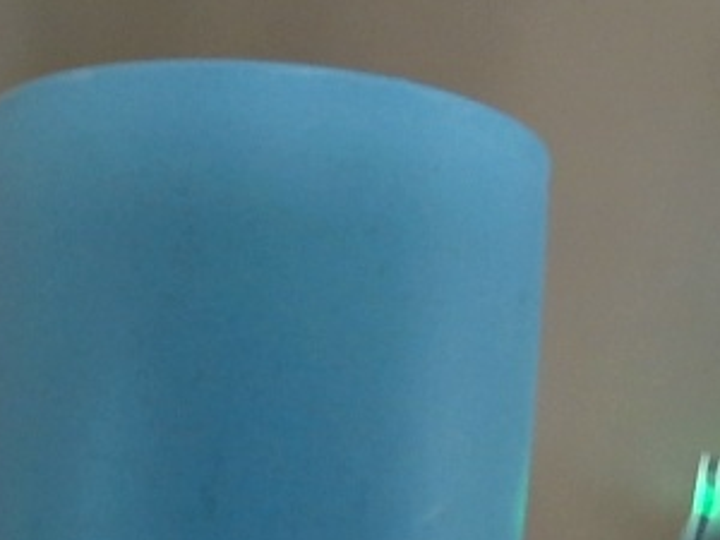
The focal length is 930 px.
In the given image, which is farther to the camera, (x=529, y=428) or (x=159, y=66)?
(x=529, y=428)

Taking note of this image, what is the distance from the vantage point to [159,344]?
9.7cm

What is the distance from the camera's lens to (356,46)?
17.11 inches

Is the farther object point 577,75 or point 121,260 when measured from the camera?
point 577,75

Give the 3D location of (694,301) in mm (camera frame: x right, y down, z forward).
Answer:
(194, 18, 549)

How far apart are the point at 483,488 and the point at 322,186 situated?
0.042 metres

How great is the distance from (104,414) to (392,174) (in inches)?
1.59

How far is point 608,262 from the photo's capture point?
0.518 m

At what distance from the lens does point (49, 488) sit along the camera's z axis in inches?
3.99

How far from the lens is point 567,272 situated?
507mm

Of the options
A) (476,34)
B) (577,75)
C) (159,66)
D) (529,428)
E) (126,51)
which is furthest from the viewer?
(577,75)

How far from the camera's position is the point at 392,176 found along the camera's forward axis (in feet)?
0.333

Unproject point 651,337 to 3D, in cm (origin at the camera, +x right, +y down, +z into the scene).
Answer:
(16.6, 3.8, 54.0)

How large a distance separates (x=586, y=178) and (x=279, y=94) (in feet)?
1.402

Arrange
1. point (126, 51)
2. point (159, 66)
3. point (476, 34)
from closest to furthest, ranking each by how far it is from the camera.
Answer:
1. point (159, 66)
2. point (126, 51)
3. point (476, 34)

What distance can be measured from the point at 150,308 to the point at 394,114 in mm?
34

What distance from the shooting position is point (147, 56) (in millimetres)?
394

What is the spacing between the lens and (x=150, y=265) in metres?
0.096

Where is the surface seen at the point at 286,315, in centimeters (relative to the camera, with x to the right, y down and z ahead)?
(-0.8, 0.5, 9.7)

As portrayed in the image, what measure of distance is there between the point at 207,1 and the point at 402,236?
328 mm

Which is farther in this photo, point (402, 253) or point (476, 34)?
point (476, 34)

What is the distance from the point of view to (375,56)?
1.442 feet

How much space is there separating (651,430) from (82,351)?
1.645 ft
